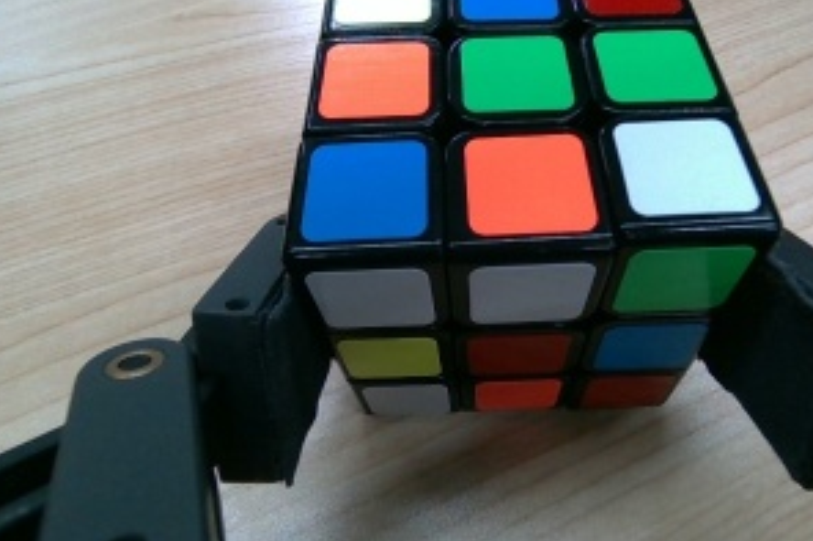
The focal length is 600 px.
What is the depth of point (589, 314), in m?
0.07
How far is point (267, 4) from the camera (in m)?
0.19
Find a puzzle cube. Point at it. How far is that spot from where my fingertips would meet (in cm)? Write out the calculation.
Where the fingertips would meet: pixel (508, 246), depth ≈ 11.2 cm
Puzzle cube: pixel (531, 177), depth ≈ 6.9 cm
Ahead = object depth - fingertip depth = 6.9 - 11.2 = -4.3 cm
Right of the fingertips ≈ -0.1 cm
Down from the fingertips ≈ -0.9 cm
Total distance = √(ahead² + right² + down²) = √((-4.3)² + (-0.1)² + (-0.9)²) = 4.4 cm
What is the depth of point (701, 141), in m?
0.07
